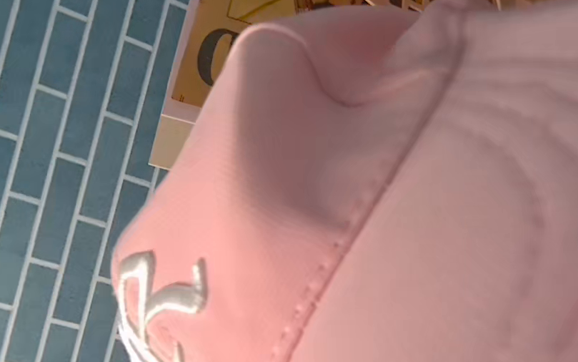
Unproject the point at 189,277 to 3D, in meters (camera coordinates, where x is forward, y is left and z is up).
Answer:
(0.093, 0.020, -0.018)

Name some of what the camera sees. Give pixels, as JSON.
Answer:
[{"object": "white logo", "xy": [175, 300]}]

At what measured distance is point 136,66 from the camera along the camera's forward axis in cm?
62.1

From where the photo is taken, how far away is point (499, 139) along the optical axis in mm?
64

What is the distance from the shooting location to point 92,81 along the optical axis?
1.973 ft

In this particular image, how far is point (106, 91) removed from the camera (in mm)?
606

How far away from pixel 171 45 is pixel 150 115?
0.290ft

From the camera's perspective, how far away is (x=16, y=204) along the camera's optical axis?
557mm

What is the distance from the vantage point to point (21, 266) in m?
0.553

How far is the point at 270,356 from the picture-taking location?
81 mm

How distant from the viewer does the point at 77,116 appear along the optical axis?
59.0 centimetres

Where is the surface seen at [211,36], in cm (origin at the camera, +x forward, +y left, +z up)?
(45.5, 7.2, 11.9)
